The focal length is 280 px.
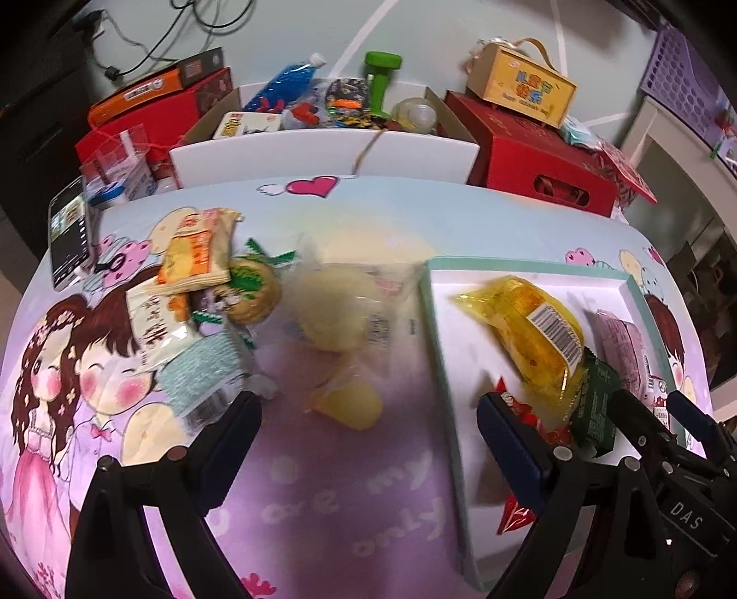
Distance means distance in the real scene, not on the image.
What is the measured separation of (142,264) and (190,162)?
166 millimetres

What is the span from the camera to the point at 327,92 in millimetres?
412

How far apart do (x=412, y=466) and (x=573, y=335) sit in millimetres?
136

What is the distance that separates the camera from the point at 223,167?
294 mm

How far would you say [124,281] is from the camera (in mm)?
200

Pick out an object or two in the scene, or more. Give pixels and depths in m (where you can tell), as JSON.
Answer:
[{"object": "tray", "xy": [433, 323], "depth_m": 0.180}, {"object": "purple basket", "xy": [682, 69]}, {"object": "red gift box", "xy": [530, 157], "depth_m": 0.335}, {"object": "phone", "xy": [69, 231]}, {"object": "yellow handled box", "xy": [521, 88]}, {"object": "small yellow snack", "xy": [350, 406], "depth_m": 0.153}]

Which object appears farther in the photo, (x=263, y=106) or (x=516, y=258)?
(x=263, y=106)

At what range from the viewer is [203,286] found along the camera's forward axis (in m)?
0.174

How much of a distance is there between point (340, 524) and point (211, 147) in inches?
15.86

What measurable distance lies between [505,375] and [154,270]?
1.034 ft

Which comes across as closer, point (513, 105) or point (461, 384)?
point (461, 384)

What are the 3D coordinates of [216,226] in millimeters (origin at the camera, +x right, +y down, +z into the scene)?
(-118, -71, 191)

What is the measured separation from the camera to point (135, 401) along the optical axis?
150 millimetres

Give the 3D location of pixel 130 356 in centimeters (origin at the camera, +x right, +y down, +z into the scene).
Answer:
(-18.7, 3.1, 16.5)

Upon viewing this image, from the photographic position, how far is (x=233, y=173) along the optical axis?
304 millimetres

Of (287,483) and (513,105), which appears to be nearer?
(287,483)

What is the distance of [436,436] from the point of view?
16.8 cm

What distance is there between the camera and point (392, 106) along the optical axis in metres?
0.476
